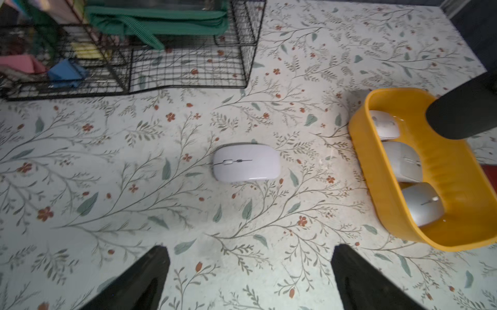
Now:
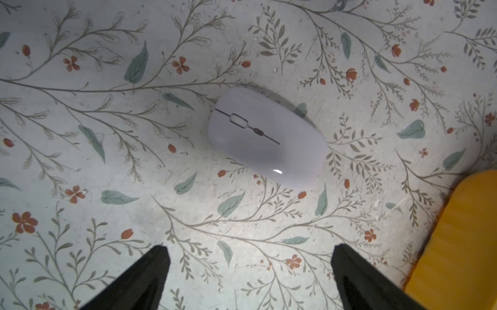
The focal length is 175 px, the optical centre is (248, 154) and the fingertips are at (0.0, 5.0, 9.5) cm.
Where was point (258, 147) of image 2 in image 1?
[243, 167]
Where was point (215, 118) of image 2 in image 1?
[216, 169]
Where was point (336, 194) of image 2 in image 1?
[297, 169]
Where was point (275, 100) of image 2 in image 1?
[239, 144]
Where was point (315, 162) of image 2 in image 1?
[275, 160]
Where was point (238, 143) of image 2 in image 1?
[233, 173]
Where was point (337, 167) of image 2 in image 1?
[288, 156]
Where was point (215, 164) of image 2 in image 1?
[228, 193]
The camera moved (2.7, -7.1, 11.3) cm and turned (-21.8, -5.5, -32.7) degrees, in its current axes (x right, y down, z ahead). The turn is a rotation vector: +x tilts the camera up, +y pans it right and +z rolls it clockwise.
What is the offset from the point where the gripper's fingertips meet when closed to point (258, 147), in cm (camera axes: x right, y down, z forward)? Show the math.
In image 1: (243, 167)
Lens distortion: small
With the camera's turn undone = (243, 167) rotated by (21.8, 5.5, 32.7) degrees = (272, 102)
Parallax in y = 102 - 147 = -45 px
Pixels from centre = 102 - 154 = -52 px
Depth = (focal length * move down - pixels from centre * move ahead) / parallax = (175 * (-7.1) - (-52) * 11.3) / (-45) = (-1242.5 - (-587.6)) / (-45) = -654.9 / (-45) = 14.6 cm
Right of the camera = (x - centre x) * depth / focal length = (258 - 248) * 14.6 / 175 = 0.8 cm
Down from the camera = (y - centre y) * depth / focal length = (147 - 154) * 14.6 / 175 = -0.6 cm
From the fingertips = (right, down, depth) - fingertips = (0.8, -0.6, 14.6) - (0.0, 5.0, 9.5) = (0.8, -5.6, 5.1) cm
Between the fingers? no
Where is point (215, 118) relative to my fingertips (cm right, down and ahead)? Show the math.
In image 1: (216, 169)
Lens distortion: small
With the camera's turn undone = (216, 169) rotated by (21.8, 5.5, 32.7) degrees = (247, 89)
Parallax in x = 247 - 215 = 32 px
Pixels from centre = 247 - 248 = -1 px
Depth = (focal length * move right - pixels from centre * move ahead) / parallax = (175 * 2.7 - (-1) * 11.3) / 32 = (472.5 - (-11.3)) / 32 = 483.8 / 32 = 15.1 cm
Right of the camera ≈ -2.9 cm
Down from the camera ≈ -2.9 cm
From the fingertips = (right, down, depth) - fingertips = (-2.9, -2.9, 15.1) - (0.0, 5.0, 9.5) = (-2.9, -7.9, 5.6) cm
Between the fingers? no
